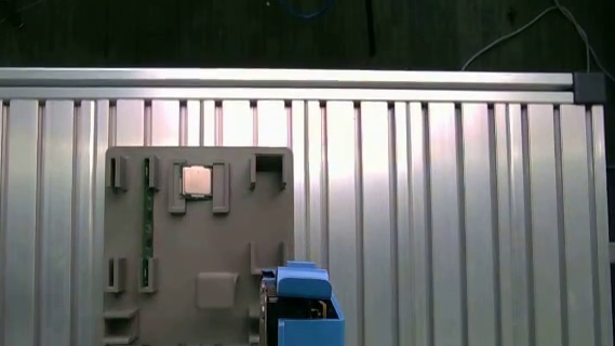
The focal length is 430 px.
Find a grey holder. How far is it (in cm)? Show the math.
Location: (200, 217)
Edges: (198, 342), (199, 148)
Span in pixels = √((199 − 198)² + (342 − 148)²) = 194 px
True span ≈ 21.2 cm
Distance from the camera = focal length × true span / span in pixels = 430 × 21.2 / 194 = 47.0 cm
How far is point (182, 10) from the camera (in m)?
1.318
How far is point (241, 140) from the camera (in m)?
0.482
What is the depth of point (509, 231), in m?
0.488
